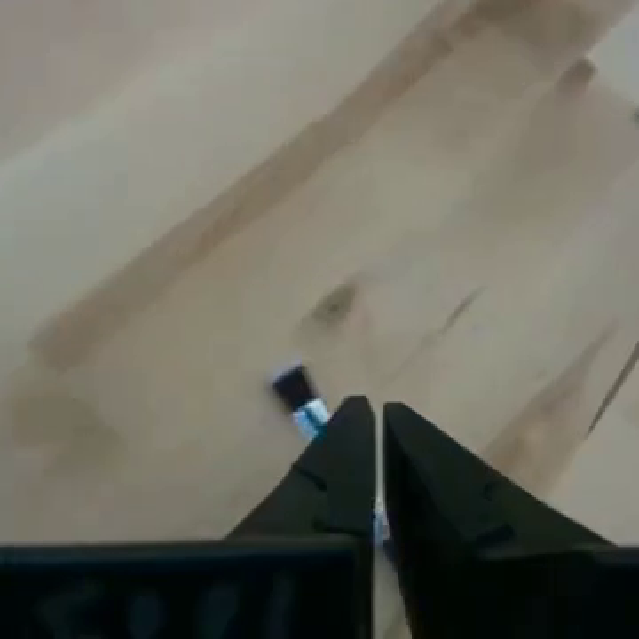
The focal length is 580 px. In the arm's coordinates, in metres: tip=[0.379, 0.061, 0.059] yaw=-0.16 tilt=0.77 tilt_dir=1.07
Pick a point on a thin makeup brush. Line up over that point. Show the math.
Thin makeup brush: pixel (297, 400)
Going straight down, the gripper lands at: (311, 461)
Gap right in the picture ≈ -0.005 m
Gap up in the picture ≈ 0.016 m
Picture right, in the arm's axes = (cos(yaw), sin(yaw)) = (cos(-0.16), sin(-0.16)) = (0.987, -0.159)
Picture up, in the arm's axes = (-sin(yaw), cos(yaw)) = (0.159, 0.987)
Move = gap right * picture right + gap up * picture up = -0.005 * (0.987, -0.159) + 0.016 * (0.159, 0.987) = (-0.002, 0.017) m
Target = tip + move = (0.379, 0.061) + (-0.002, 0.017) = (0.377, 0.078) m
Distance to move = sqrt((-0.002)^2 + 0.017^2) = 0.017 m
Lined up before moving (within 0.02 m)? 0.017 < 0.02, so yes
